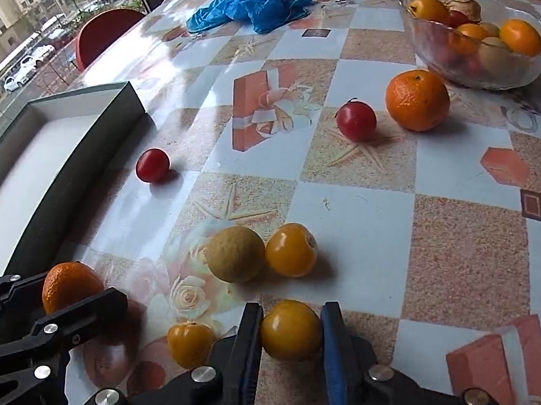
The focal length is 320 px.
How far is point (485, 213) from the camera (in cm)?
14.1
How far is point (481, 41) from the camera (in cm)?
14.3
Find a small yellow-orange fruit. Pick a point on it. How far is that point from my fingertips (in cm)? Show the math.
Where the fingertips would meet: at (292, 322), depth ≈ 12.9 cm
Small yellow-orange fruit: at (291, 329), depth ≈ 10.5 cm
Forward = object depth - fingertip depth = 10.5 - 12.9 = -2.4 cm
Right of the fingertips ≈ -0.1 cm
Down from the fingertips ≈ -0.4 cm
Distance = √(forward² + right² + down²) = √((-2.4)² + (-0.1)² + (-0.4)²) = 2.4 cm
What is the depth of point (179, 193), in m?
0.187
